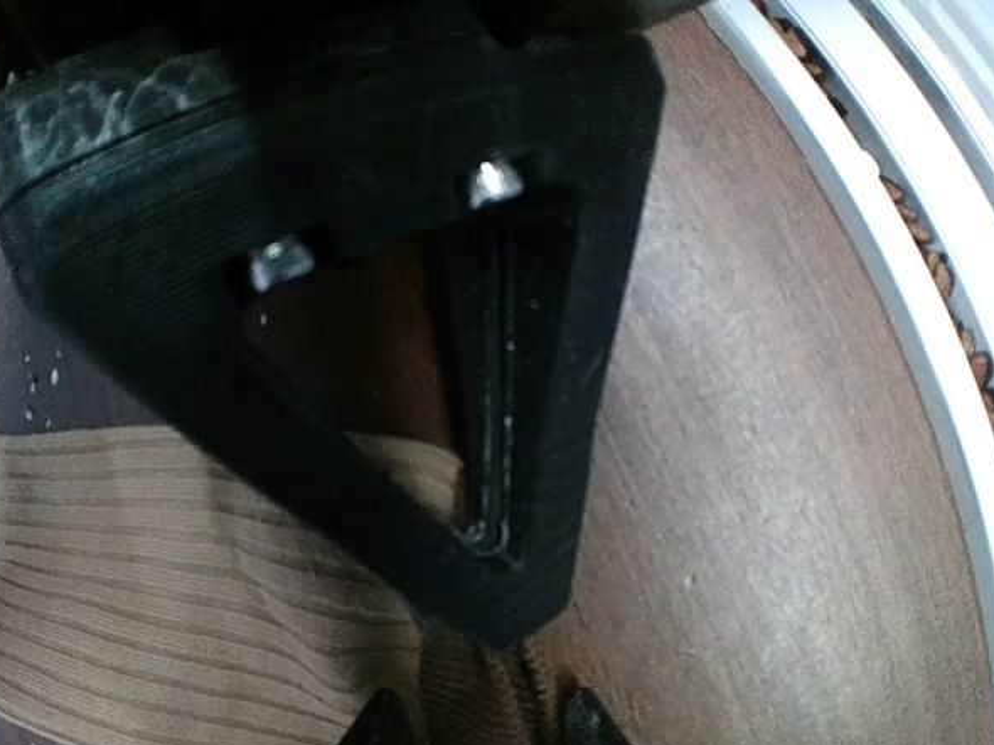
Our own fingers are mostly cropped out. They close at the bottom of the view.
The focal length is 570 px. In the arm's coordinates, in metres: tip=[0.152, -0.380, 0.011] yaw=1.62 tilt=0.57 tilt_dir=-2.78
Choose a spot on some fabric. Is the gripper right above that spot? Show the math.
Fabric: pixel (123, 602)
Going straight down, the gripper lands at: (483, 716)
Offset right in the image ~ -0.087 m
Offset up in the image ~ 0.011 m
Image right, in the arm's axes = (cos(yaw), sin(yaw)) = (cos(1.62), sin(1.62)) = (-0.049, 0.999)
Image up, in the arm's axes = (-sin(yaw), cos(yaw)) = (-0.999, -0.049)
Move = offset right * image right + offset up * image up = -0.087 * (-0.049, 0.999) + 0.011 * (-0.999, -0.049) = (-0.007, -0.087) m
Goal = tip + move = (0.152, -0.380) + (-0.007, -0.087) = (0.145, -0.467) m
Length of the move = sqrt((-0.007)**2 + (-0.087)**2) = 0.087 m
Lined up (within 0.02 m)? 0.087 >= 0.02, so no
